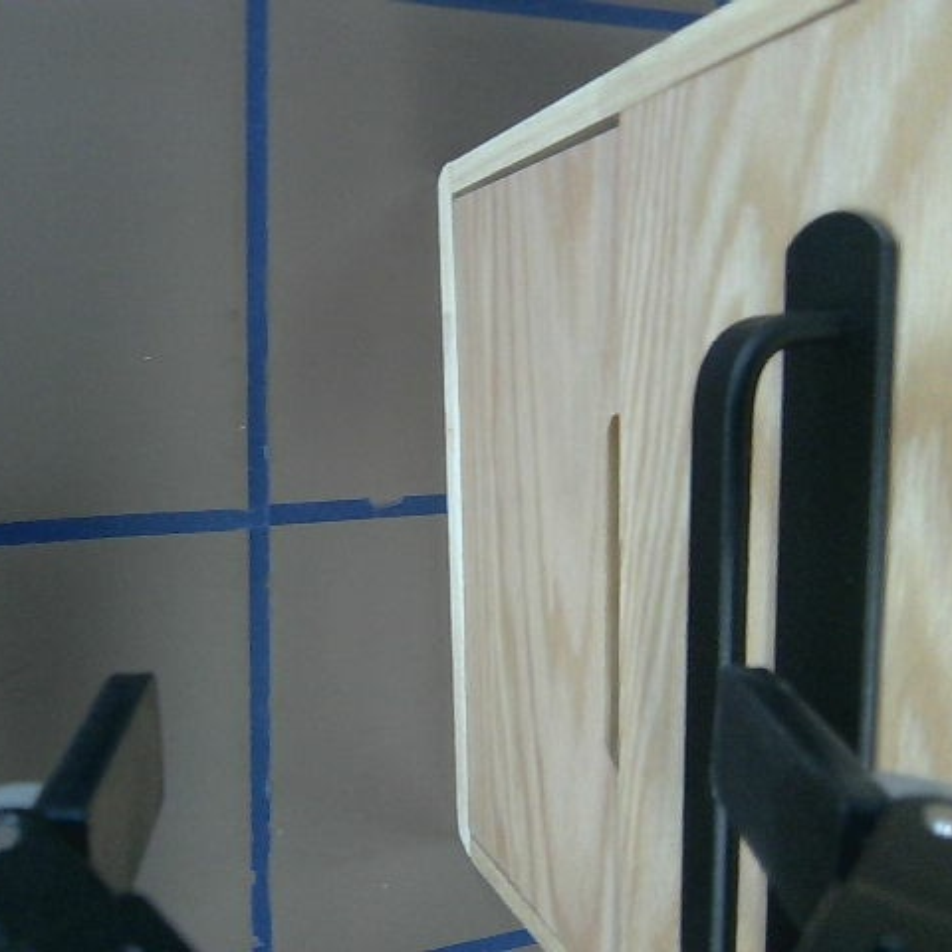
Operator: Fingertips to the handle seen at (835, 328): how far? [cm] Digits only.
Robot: 12
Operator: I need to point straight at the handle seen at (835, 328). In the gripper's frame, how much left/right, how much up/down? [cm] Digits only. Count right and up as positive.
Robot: (9, 6)
